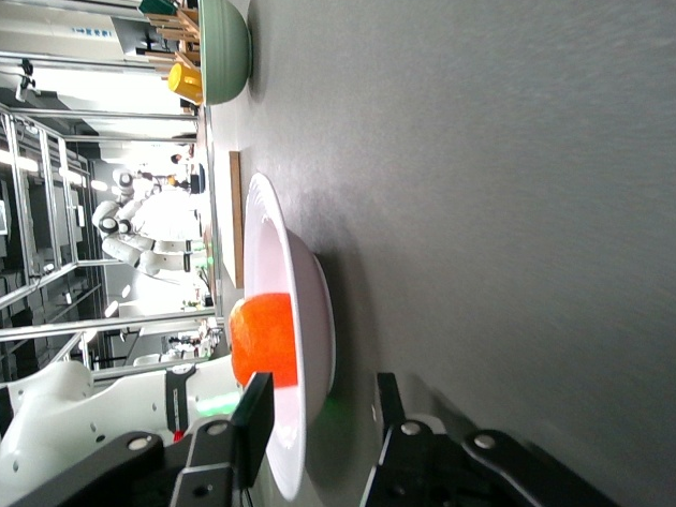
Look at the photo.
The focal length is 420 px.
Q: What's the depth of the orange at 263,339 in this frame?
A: About 0.254m.
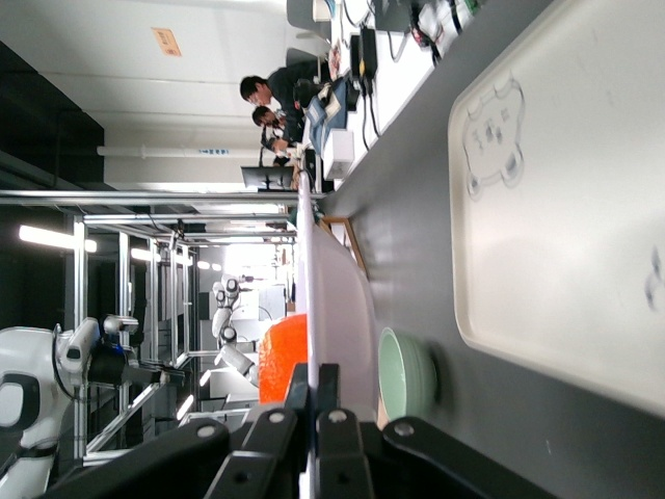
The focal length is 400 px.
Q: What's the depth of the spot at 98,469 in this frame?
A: About 0.096m.
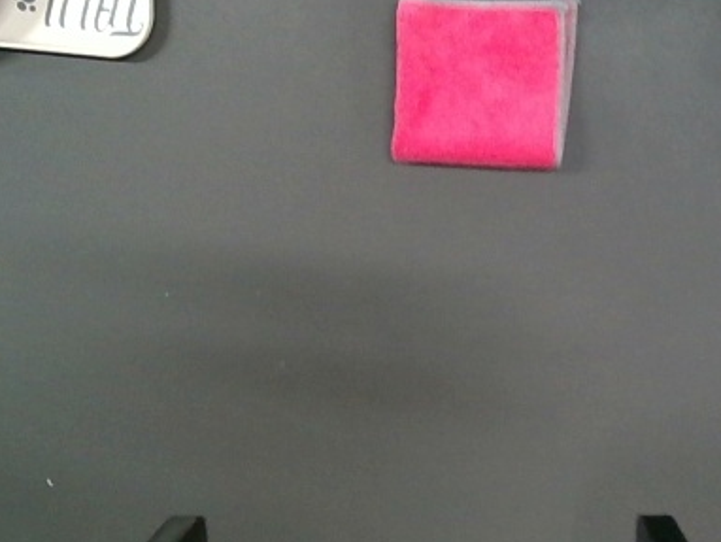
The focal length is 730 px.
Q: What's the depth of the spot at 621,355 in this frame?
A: About 0.531m.
